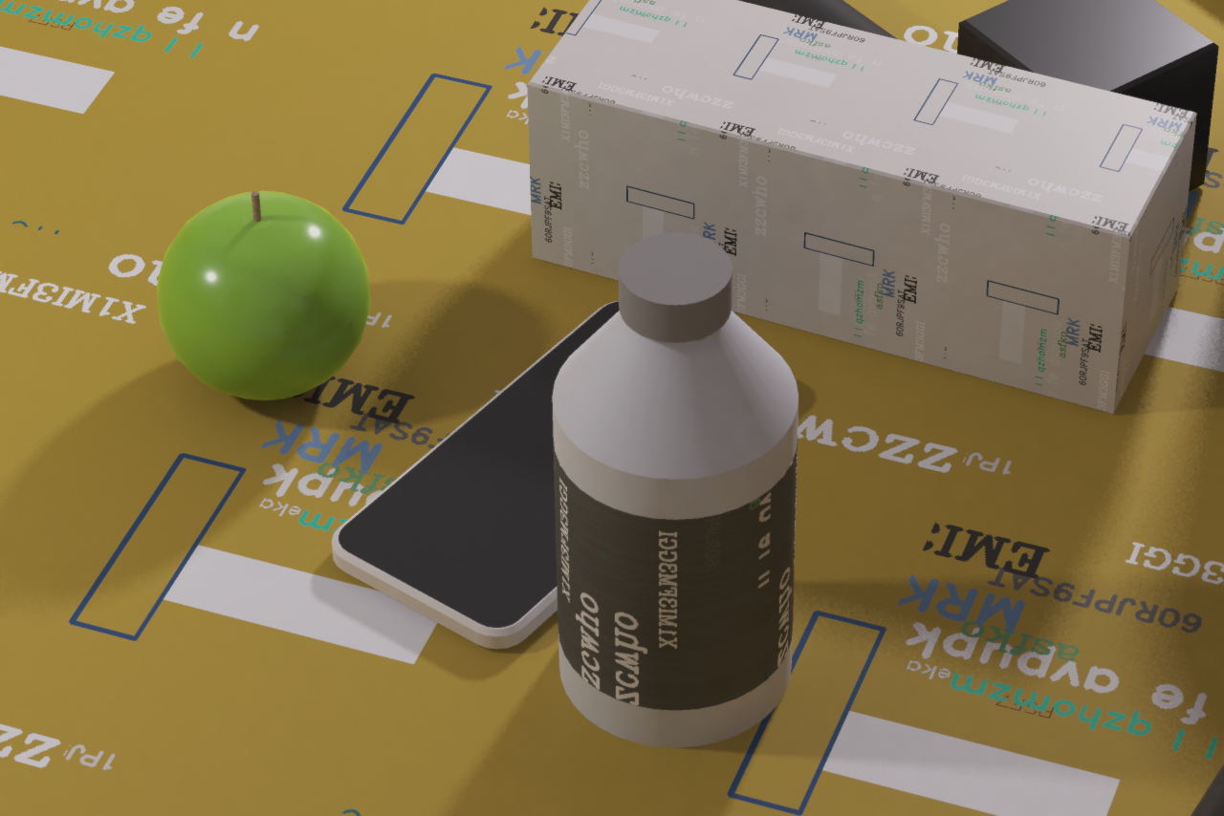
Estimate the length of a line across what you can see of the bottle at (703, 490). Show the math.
Physical span ≈ 6.5 cm
Edge pixels: (555, 490), (796, 490)
Span in pixels = 796 - 555 = 241 px
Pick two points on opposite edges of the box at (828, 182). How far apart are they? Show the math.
Physical span ≈ 20.9 cm
Edge pixels: (528, 109), (1180, 269)
Span in pixels = √((1180 - 528)² + (269 - 109)²) = 671 px
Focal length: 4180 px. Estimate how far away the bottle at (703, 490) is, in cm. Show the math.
Distance = focal length × physical span / span in pixels = 4180 × 6.5 / 241 = 112.7 cm
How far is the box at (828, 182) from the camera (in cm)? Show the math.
Distance = focal length × physical span / span in pixels = 4180 × 20.9 / 671 = 130.2 cm
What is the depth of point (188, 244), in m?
1.257
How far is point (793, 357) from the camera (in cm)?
129.8
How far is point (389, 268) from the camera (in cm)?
133.2
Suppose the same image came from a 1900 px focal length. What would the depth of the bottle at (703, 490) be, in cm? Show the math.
Distance = focal length × physical span / span in pixels = 1900 × 6.5 / 241 = 51.2 cm
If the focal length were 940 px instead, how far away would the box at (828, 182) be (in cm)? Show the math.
Distance = focal length × physical span / span in pixels = 940 × 20.9 / 671 = 29.3 cm
